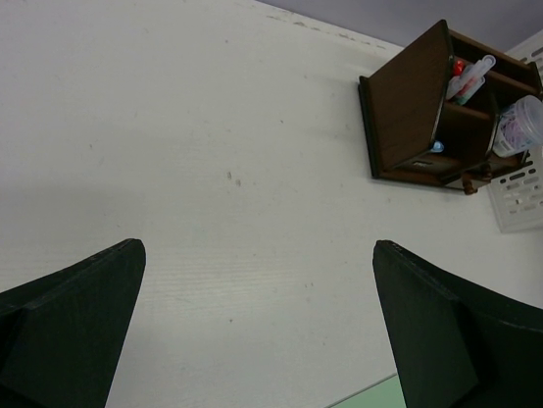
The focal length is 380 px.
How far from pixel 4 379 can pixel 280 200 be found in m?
0.34

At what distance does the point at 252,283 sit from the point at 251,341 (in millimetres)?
51

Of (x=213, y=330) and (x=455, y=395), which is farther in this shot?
(x=213, y=330)

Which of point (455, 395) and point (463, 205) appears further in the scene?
point (463, 205)

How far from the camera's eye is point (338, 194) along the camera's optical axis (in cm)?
44.2

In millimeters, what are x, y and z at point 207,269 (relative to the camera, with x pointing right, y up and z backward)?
(-57, -58, -341)

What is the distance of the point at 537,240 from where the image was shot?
62.3cm

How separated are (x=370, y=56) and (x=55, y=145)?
42.8 centimetres

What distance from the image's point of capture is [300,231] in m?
0.40

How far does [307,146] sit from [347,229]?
105 millimetres

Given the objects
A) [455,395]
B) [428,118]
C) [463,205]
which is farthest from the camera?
[463,205]

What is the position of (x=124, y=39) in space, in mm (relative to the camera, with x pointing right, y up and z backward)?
(-141, 158, -368)

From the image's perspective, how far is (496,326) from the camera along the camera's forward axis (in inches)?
2.70

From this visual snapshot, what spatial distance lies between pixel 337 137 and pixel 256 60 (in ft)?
0.43

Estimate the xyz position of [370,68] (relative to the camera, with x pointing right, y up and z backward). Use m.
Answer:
(0.139, 0.192, -0.539)

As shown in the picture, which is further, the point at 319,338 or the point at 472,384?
the point at 319,338

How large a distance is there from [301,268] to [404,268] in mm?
275

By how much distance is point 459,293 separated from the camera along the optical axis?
9.0 centimetres

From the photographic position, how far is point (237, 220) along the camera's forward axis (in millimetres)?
369

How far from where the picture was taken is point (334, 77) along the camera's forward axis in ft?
1.63

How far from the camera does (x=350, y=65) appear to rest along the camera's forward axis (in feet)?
1.70

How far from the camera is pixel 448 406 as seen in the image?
0.09 m

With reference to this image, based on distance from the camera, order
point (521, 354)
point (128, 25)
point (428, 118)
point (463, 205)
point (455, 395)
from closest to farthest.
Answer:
point (521, 354), point (455, 395), point (128, 25), point (428, 118), point (463, 205)
